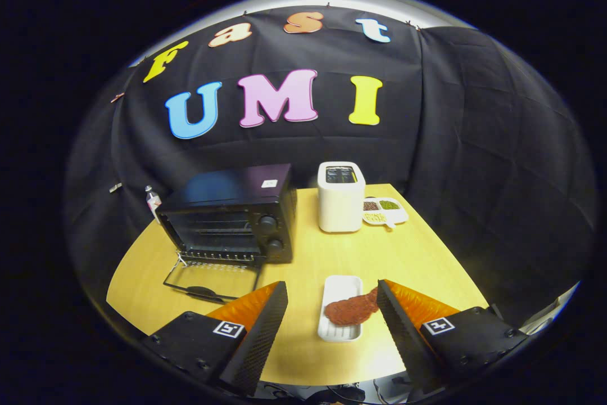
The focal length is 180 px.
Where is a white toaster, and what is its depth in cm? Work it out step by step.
Location: (340, 179)
Edges: (318, 196), (363, 196)
Apparent size = 363 - 318 = 45 px
Actual size ~ 11.4 cm
Depth = focal length * actual size / apparent size = 180 * 11.4 / 45 = 45.6 cm
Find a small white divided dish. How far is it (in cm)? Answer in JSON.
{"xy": [343, 286], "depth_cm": 32.7}
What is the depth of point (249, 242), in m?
0.441
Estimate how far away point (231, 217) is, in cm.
49.9
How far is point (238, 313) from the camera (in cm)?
8.3
